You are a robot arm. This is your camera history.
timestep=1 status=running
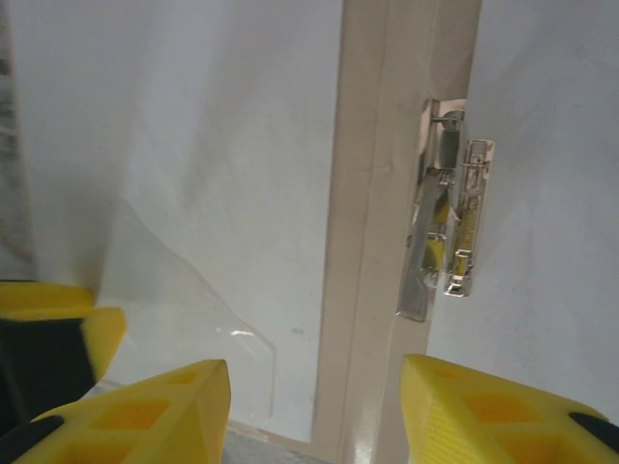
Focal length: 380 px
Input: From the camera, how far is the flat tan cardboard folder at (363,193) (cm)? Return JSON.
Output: {"estimate_cm": 18.1}
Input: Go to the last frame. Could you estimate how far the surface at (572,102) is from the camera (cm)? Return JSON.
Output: {"estimate_cm": 14.8}
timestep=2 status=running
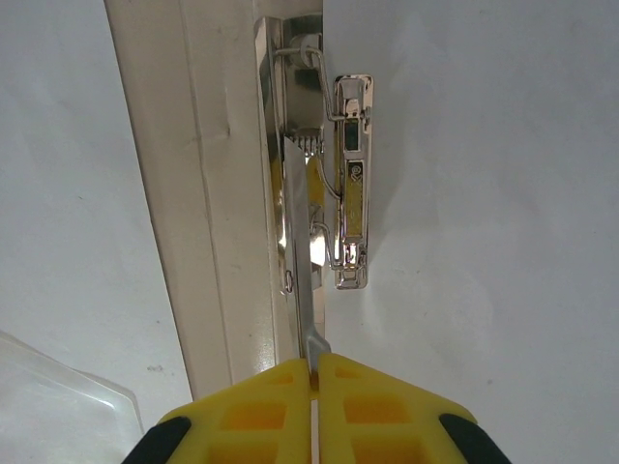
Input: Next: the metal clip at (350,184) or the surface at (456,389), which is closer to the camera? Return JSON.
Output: {"estimate": "metal clip at (350,184)"}
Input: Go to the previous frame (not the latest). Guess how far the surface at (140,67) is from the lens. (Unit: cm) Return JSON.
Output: {"estimate_cm": 20.7}
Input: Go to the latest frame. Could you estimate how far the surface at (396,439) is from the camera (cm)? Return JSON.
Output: {"estimate_cm": 5.8}
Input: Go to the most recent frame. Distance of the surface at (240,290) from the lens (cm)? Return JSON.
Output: {"estimate_cm": 13.5}
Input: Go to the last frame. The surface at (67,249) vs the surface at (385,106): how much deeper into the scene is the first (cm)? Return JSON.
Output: {"estimate_cm": 2.4}
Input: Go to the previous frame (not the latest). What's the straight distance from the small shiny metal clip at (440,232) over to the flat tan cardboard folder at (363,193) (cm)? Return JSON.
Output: {"estimate_cm": 4.0}
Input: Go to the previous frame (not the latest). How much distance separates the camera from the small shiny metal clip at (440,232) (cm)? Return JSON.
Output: {"estimate_cm": 17.4}
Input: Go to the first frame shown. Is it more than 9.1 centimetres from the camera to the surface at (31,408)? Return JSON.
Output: {"estimate": true}
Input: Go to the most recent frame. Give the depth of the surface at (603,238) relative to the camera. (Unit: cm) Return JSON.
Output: {"estimate_cm": 12.2}
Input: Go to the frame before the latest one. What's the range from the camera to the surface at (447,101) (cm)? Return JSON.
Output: {"estimate_cm": 16.2}
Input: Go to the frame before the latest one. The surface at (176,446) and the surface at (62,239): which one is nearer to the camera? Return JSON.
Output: {"estimate": "surface at (176,446)"}
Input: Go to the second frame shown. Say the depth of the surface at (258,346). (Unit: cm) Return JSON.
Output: {"estimate_cm": 14.6}
